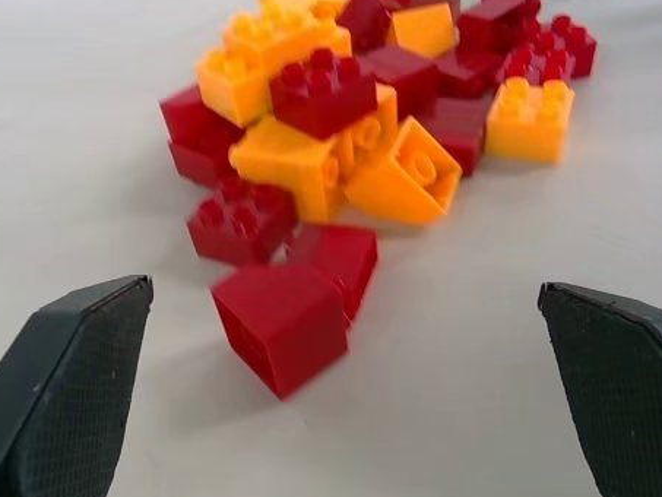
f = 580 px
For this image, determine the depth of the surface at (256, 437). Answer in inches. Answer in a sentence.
The distance between the lens and the surface at (256, 437) is 6.6 in.
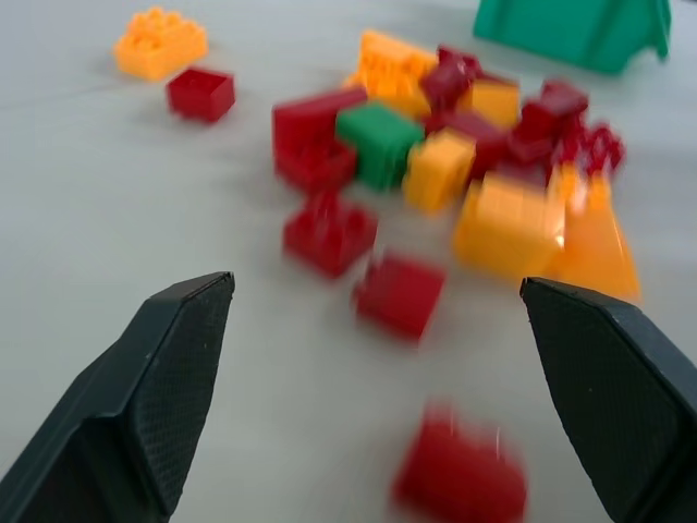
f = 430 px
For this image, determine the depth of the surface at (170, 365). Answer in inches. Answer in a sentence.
The distance between the lens and the surface at (170, 365) is 2.6 in.
